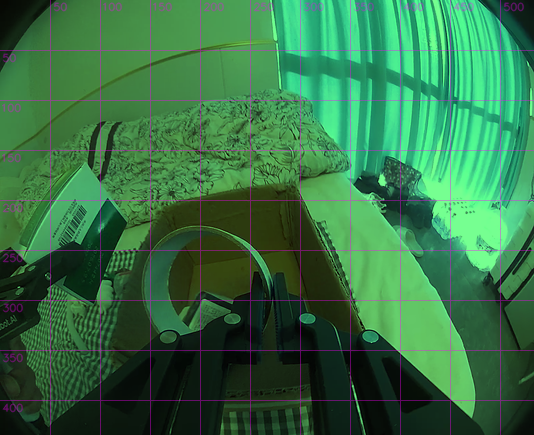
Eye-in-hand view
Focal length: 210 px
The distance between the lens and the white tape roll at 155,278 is 13.3 centimeters.
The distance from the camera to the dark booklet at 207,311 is 21.4 centimeters.
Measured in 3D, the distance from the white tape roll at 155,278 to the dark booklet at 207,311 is 10.1 centimeters.
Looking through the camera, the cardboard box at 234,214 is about 33.5 centimeters away.
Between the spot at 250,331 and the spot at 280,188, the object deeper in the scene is the spot at 280,188.
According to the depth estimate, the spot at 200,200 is 31.1 centimeters from the camera.
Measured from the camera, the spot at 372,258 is 35.9 centimeters away.
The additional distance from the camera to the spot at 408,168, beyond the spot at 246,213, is 114.2 centimeters.
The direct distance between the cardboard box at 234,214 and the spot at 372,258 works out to 27.3 centimeters.
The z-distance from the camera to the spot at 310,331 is 7.0 centimeters.
